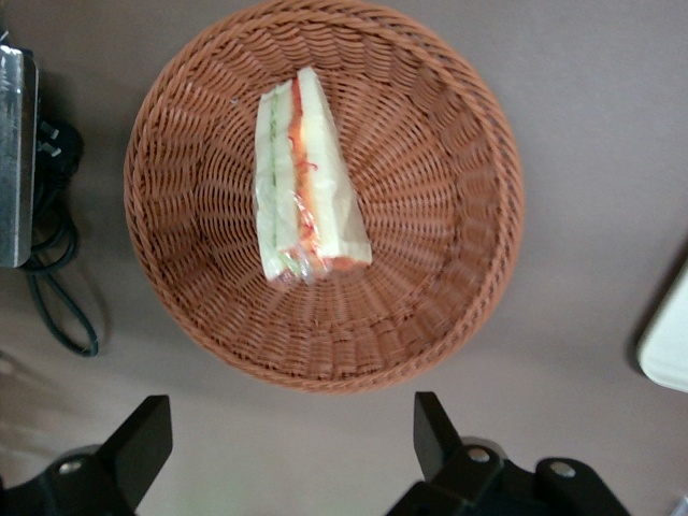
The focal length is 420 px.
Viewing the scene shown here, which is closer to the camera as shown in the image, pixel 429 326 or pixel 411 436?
pixel 429 326

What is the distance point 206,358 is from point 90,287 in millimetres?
133

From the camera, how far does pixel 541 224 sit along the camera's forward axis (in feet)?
1.126

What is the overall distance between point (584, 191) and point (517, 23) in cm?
13.8

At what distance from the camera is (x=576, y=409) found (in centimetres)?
40.0

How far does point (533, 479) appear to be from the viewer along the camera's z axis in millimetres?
102

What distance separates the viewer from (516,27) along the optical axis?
29.6cm

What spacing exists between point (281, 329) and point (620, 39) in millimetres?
344

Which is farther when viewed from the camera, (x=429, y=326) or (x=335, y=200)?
(x=429, y=326)

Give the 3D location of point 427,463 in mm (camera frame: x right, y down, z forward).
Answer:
(25, 62, 129)

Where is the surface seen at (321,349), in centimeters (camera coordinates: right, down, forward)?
(-2.2, 7.7, 37.0)

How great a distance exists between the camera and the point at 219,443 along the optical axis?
1.520 ft

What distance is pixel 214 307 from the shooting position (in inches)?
14.29

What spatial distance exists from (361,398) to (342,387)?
0.266 ft

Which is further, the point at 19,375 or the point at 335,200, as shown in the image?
the point at 19,375

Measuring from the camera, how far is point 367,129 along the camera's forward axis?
31.3 centimetres

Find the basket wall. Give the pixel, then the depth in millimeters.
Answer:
[324, 370], 359 millimeters

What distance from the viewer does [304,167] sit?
0.833 ft
